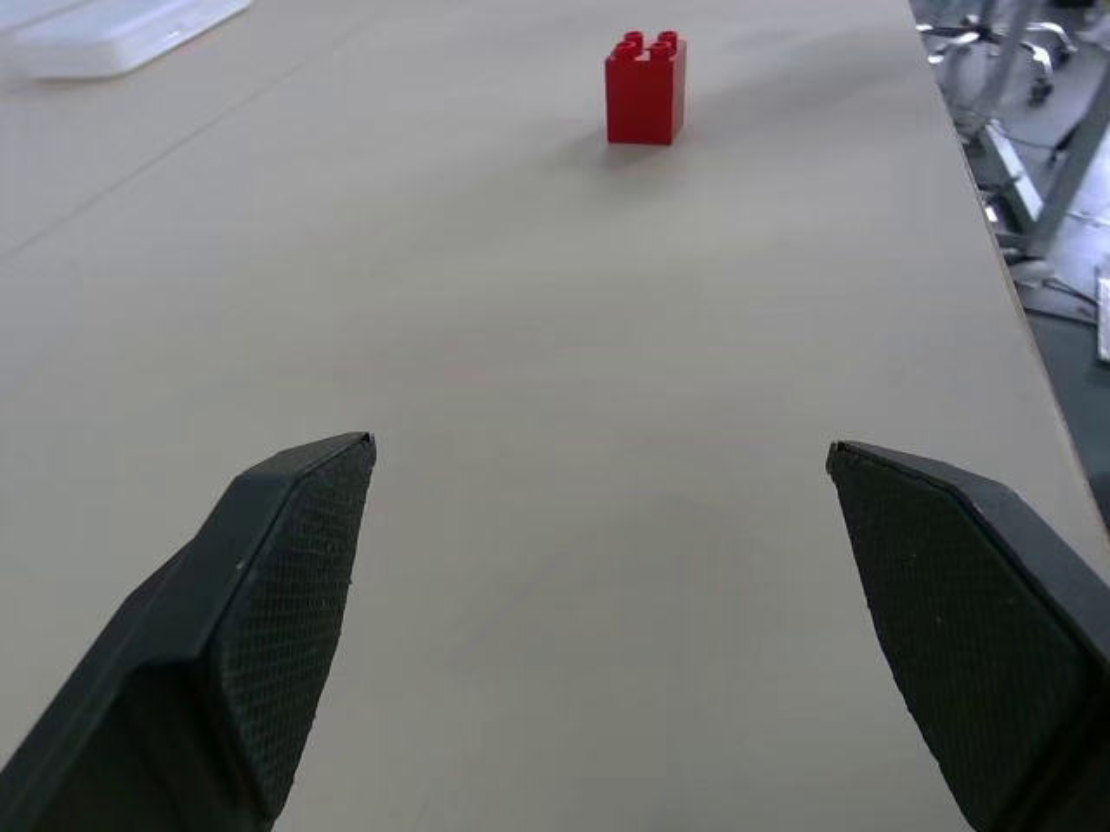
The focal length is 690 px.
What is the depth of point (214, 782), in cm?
6.1
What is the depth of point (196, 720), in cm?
5.8
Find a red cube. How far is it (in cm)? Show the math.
Position in the image: (646, 87)
Edge pixels: (606, 88), (684, 88)
Span in the image = 684 - 606 = 78 px
Physical span ~ 3.6 cm
Depth = focal length * physical span / span in the image = 690 * 3.6 / 78 = 31.8 cm
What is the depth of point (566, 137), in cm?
34.3
